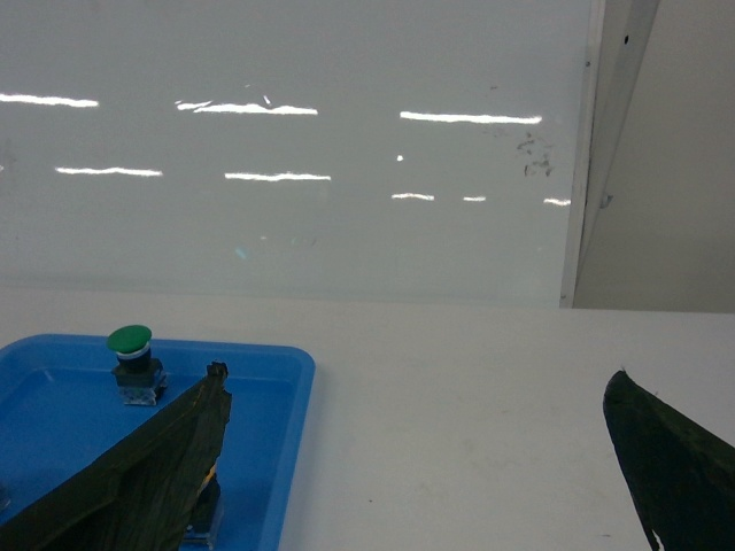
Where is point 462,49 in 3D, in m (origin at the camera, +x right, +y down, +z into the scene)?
(0.109, -0.307, 0.593)

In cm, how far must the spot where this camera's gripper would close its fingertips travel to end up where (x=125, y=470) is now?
5.7

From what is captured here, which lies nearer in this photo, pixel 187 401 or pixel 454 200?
pixel 187 401

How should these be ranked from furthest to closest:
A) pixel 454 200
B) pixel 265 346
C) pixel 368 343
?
pixel 454 200 > pixel 368 343 > pixel 265 346

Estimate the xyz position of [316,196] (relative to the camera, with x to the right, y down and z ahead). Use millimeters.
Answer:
(-84, -124, 630)

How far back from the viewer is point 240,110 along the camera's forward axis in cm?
60.3

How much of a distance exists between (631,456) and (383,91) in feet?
1.93

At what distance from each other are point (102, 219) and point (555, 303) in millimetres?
648

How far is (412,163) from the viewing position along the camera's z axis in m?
0.62

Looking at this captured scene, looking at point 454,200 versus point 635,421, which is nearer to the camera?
point 635,421

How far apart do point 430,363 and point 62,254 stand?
1.758 feet

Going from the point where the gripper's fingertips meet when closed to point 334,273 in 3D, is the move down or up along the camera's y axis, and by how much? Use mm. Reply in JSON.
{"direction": "up", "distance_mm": 42}

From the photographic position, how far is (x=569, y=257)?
652 millimetres

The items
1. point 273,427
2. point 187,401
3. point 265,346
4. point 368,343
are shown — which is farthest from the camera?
point 368,343

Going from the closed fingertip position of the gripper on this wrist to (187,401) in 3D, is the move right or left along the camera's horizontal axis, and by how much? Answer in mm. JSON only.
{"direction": "left", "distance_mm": 45}

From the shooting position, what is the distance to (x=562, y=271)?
657 mm

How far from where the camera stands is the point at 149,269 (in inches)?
25.67

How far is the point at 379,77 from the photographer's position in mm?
597

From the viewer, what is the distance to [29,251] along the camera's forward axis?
0.65 meters

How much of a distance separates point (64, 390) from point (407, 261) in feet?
1.40

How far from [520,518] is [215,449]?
35.1cm

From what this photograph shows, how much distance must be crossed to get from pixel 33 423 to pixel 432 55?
0.60 meters

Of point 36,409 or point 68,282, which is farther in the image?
point 68,282

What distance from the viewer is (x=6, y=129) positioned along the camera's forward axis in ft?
1.98

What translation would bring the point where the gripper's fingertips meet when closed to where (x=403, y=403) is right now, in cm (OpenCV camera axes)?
(1.7, 9.7, 37.2)

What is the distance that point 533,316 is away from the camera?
626 mm

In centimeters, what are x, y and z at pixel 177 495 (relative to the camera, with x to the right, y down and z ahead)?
(-3.5, 3.6, 7.9)
